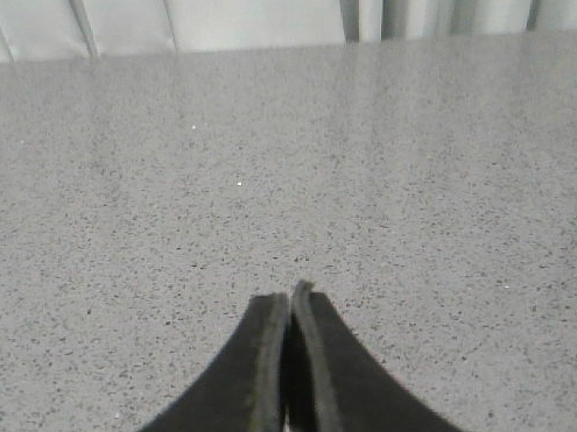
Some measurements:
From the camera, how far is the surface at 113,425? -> about 27.6 cm
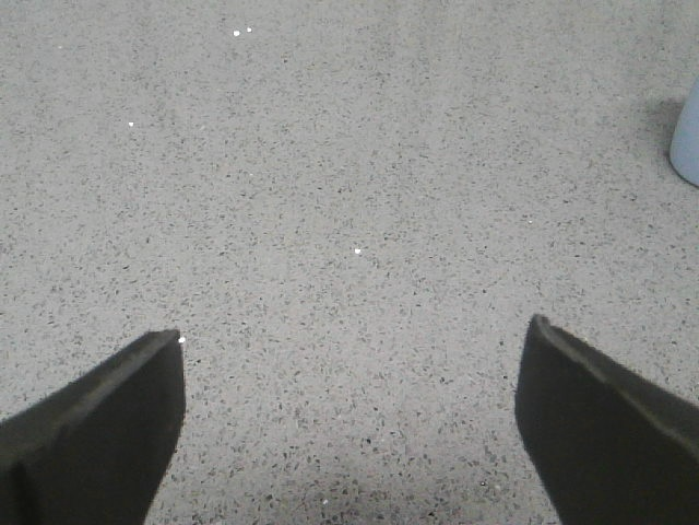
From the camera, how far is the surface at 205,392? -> about 28.1 cm
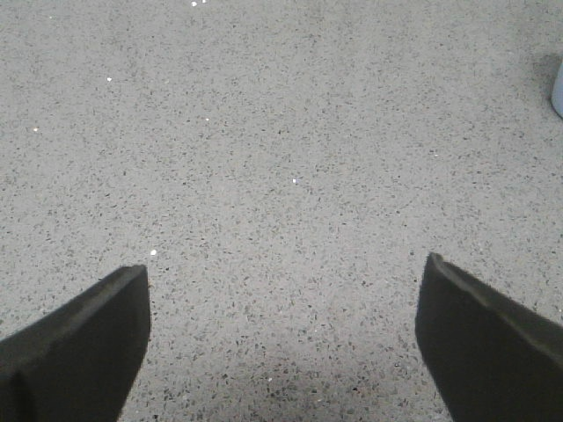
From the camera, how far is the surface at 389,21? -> about 43.8 cm
